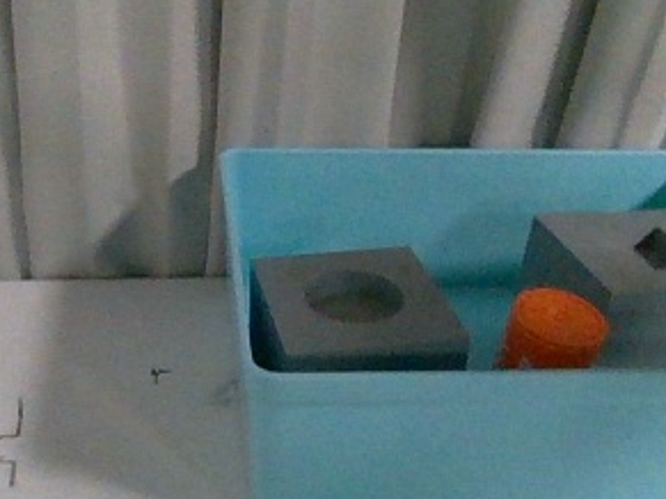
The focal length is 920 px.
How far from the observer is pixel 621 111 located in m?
0.613

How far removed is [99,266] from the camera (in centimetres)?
61.3

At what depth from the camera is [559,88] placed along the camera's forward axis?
618 millimetres

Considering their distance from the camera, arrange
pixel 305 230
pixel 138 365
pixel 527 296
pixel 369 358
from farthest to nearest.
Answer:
1. pixel 305 230
2. pixel 138 365
3. pixel 527 296
4. pixel 369 358

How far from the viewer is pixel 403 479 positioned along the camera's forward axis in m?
0.418

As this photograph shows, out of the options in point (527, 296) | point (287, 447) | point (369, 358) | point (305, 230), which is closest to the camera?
point (287, 447)

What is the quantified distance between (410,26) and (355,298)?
18.8 centimetres

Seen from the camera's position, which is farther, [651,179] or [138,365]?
[651,179]

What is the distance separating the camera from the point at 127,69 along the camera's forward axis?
54.0 cm

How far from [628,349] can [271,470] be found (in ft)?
0.690

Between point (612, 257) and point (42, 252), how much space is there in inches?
13.90

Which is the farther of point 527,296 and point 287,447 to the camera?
point 527,296

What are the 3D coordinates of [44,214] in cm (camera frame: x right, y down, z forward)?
(-18.8, -2.3, 58.0)

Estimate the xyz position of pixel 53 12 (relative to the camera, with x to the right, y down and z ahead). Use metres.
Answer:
(-0.158, -0.135, 0.507)

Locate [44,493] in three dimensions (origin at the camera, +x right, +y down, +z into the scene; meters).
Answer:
(-0.145, 0.123, 0.441)

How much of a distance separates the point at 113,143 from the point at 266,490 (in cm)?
25.4

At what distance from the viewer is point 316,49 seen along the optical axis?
0.546m

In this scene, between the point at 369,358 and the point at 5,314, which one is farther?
the point at 5,314

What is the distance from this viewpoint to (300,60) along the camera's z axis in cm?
54.5

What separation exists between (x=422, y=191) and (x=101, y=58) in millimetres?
217

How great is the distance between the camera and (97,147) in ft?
1.834

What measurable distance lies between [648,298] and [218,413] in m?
0.232

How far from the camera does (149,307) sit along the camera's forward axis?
1.946 ft
